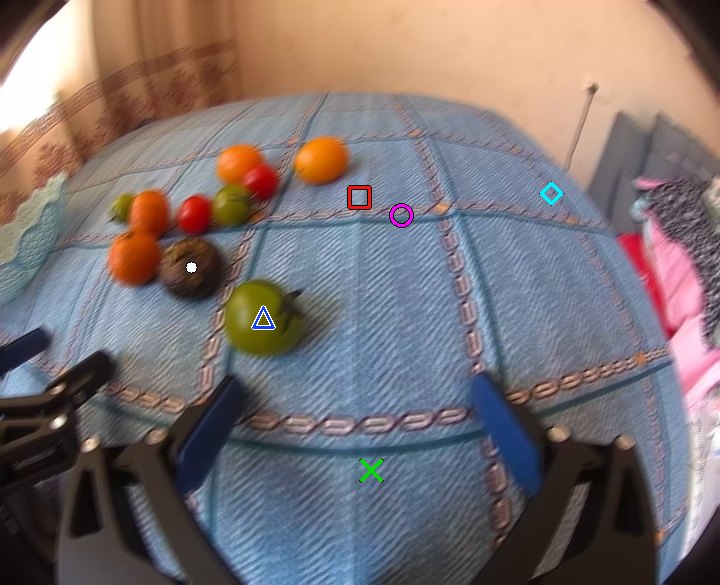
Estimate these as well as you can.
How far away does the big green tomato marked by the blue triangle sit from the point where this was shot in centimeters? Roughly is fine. 10 centimetres
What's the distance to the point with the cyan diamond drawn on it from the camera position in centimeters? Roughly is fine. 20 centimetres
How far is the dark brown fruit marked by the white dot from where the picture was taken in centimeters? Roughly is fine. 13 centimetres
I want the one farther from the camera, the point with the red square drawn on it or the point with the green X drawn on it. the point with the red square drawn on it
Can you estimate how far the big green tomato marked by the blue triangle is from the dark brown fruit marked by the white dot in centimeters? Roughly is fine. 6 centimetres
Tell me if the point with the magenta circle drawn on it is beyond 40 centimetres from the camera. no
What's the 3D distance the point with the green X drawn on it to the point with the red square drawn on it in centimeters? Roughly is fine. 16 centimetres
